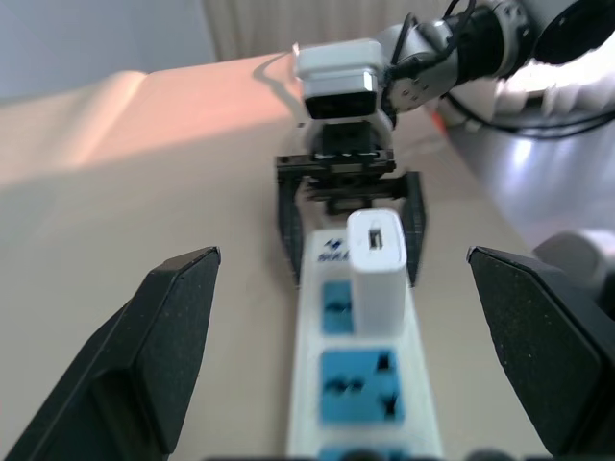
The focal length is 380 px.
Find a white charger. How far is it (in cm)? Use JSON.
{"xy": [377, 242], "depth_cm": 16.3}
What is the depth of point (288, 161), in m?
0.253
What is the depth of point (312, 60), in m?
0.205
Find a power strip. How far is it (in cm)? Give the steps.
Position in the image: (347, 375)
Opposite edges: (295, 344), (421, 344)
Size in pixels = 421 - 295 = 126 px
Real size ≈ 5.9 cm
Distance = focal length × real size / size in pixels = 380 × 5.9 / 126 = 17.8 cm
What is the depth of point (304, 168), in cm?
25.1
